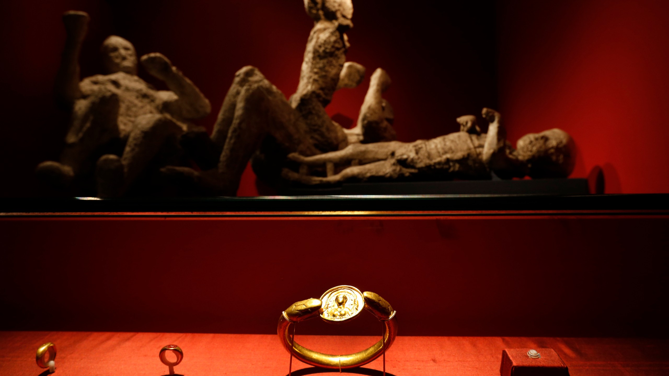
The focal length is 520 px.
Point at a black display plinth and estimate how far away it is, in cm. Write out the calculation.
Position in the image: (454, 187)
Edge pixels: (280, 192), (585, 184)
Apparent size = √((585 - 280)² + (192 - 184)²) = 305 px
Actual size ≈ 87.9 cm
Depth = focal length × actual size / apparent size = 520 × 87.9 / 305 = 149.9 cm
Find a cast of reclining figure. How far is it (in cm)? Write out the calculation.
Position in the image: (445, 156)
Edge pixels: (285, 168), (572, 148)
Apparent size = √((572 - 285)² + (168 - 148)²) = 288 px
Actual size ≈ 90.0 cm
Depth = focal length × actual size / apparent size = 520 × 90.0 / 288 = 162.5 cm
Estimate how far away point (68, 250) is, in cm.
100.0
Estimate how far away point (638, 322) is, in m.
0.936
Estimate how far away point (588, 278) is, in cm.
94.1
